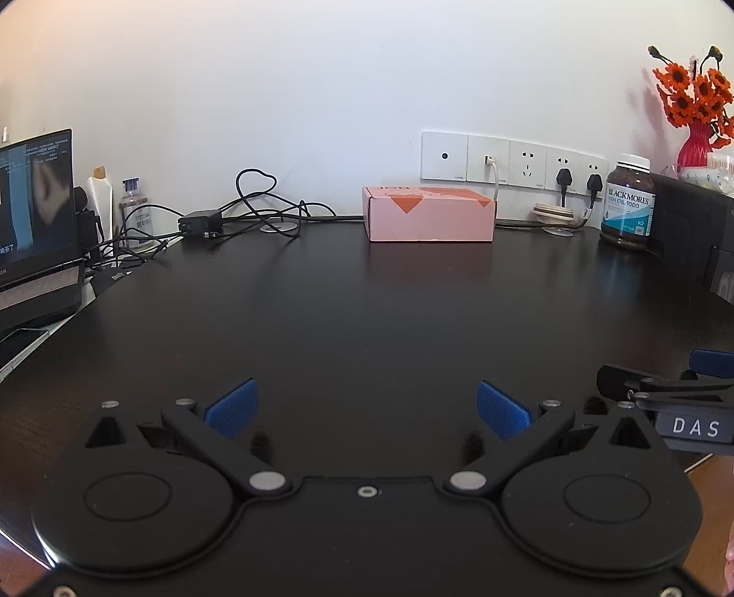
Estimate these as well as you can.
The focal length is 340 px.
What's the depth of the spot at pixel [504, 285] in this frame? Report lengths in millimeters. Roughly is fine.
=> 320 millimeters.
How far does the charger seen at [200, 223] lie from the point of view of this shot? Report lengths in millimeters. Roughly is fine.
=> 487 millimeters.
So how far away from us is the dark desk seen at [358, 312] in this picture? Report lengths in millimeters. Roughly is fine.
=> 268 millimeters.
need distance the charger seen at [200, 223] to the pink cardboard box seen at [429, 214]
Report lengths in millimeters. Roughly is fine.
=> 348 millimeters.
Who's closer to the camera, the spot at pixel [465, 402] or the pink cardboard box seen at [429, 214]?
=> The spot at pixel [465, 402].
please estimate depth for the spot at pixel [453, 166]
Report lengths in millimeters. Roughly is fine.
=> 590 millimeters.
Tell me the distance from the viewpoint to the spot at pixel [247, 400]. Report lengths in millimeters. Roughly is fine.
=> 127 millimeters.
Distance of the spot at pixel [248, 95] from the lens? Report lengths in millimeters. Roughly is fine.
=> 525 millimeters.
